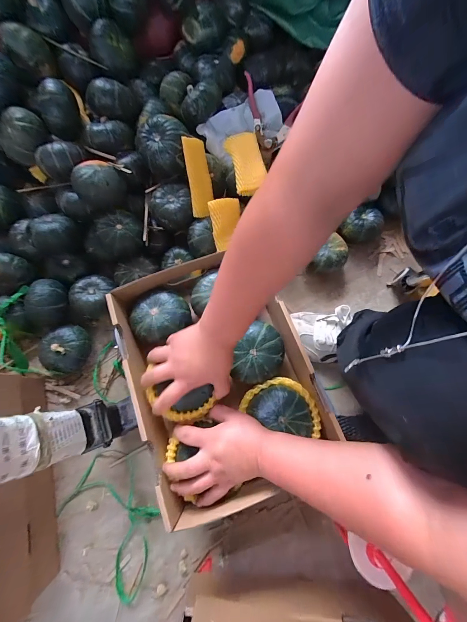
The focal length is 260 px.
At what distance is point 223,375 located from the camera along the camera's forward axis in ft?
1.167

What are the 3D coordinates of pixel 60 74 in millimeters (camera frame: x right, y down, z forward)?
(-369, -504, 559)

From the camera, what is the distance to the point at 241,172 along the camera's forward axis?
0.514m

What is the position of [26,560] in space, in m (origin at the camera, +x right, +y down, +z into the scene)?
(-0.297, 0.358, 0.376)

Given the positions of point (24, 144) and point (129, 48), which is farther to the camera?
point (129, 48)

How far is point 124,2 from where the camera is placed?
515 mm

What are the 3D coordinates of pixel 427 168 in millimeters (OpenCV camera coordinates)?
(119, -88, 161)

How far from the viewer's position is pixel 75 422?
366mm

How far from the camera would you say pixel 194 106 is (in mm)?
541

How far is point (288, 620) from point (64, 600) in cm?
36.5

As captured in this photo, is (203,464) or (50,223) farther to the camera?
(50,223)

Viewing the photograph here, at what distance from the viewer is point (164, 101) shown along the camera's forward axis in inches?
22.92

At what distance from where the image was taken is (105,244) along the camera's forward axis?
1.744 ft

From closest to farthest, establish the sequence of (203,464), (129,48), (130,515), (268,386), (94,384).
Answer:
(203,464)
(268,386)
(130,515)
(94,384)
(129,48)

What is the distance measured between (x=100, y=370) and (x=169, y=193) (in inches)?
15.53

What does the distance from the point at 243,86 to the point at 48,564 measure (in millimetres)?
990

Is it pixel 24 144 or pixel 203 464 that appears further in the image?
pixel 24 144

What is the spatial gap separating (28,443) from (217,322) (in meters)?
0.236

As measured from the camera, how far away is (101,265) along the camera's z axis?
583 millimetres

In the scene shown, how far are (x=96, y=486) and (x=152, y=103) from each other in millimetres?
778

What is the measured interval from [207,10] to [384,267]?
704 mm

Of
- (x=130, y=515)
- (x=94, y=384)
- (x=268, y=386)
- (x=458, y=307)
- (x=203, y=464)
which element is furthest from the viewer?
(x=94, y=384)

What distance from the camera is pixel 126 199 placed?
0.568 metres
